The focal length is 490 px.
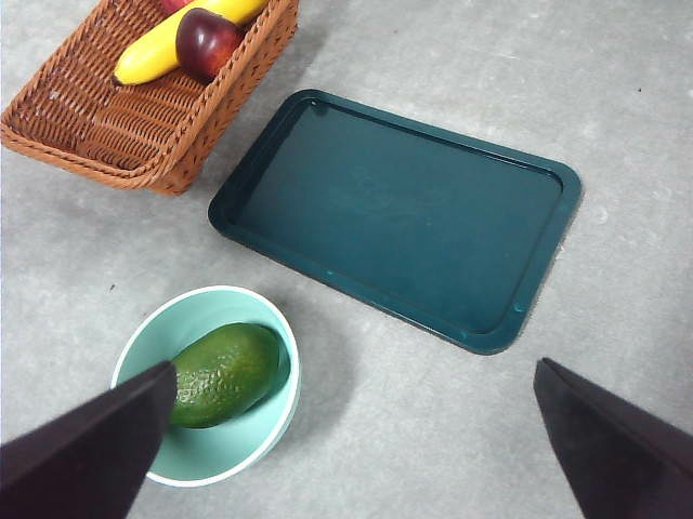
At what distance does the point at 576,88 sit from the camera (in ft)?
1.336

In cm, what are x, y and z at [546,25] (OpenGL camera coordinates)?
(17.3, 21.1, -44.3)

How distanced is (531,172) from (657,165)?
9.0 cm

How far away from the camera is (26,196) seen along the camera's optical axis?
46.9 cm

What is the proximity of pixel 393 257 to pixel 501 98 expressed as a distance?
17.3cm

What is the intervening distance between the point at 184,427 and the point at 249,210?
0.181m

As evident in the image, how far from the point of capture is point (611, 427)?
0.090 meters

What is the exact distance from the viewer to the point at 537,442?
0.974ft

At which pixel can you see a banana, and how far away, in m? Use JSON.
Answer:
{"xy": [153, 55], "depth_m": 0.450}

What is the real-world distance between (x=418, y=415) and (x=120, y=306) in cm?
25.1

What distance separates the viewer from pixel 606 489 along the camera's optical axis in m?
0.093

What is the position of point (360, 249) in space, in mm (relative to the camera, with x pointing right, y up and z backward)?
(4, 7, -374)

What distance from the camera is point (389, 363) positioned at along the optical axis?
33.5 cm

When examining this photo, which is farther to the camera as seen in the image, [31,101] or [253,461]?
[31,101]

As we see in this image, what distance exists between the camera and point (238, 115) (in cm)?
46.6

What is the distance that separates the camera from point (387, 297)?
349 mm

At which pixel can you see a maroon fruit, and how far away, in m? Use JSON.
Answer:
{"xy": [207, 37], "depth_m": 0.420}

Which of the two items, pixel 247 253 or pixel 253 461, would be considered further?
pixel 247 253

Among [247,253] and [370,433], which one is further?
[247,253]
